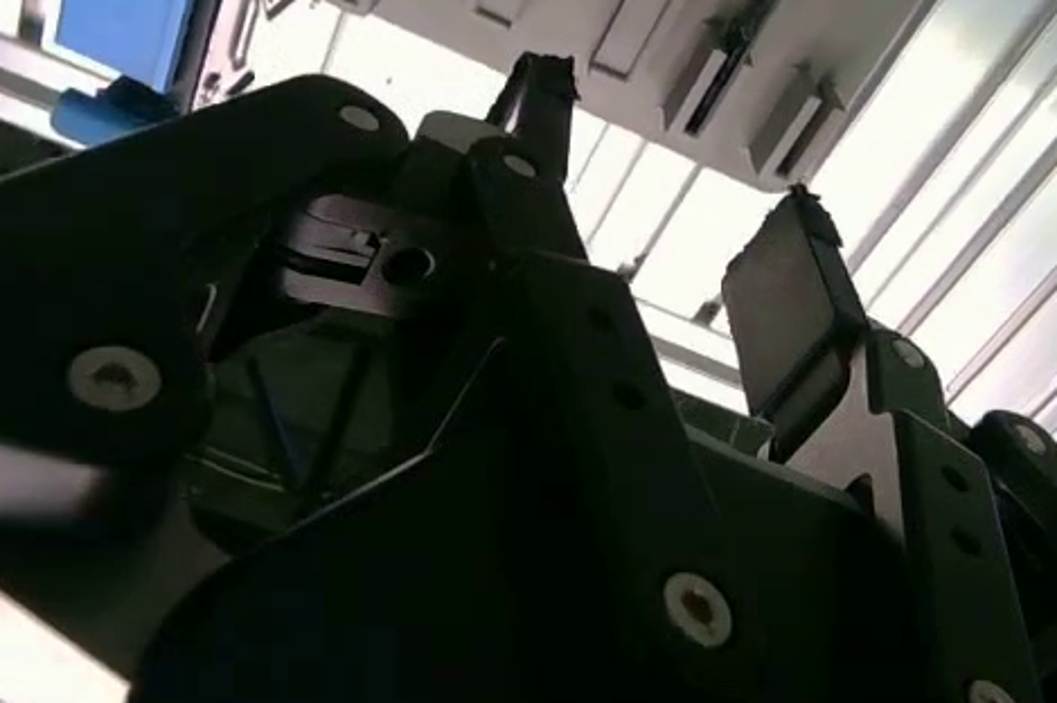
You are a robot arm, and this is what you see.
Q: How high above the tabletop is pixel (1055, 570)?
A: 23.2 cm
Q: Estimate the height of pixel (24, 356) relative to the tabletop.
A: 24.9 cm
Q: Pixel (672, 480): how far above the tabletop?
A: 24.5 cm
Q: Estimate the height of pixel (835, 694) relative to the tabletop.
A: 25.6 cm
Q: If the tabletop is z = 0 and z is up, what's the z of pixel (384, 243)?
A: 21.2 cm
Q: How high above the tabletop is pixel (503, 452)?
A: 23.9 cm
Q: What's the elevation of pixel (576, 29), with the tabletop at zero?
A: 0.0 cm
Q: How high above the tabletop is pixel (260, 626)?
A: 26.0 cm
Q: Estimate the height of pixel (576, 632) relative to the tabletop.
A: 25.7 cm
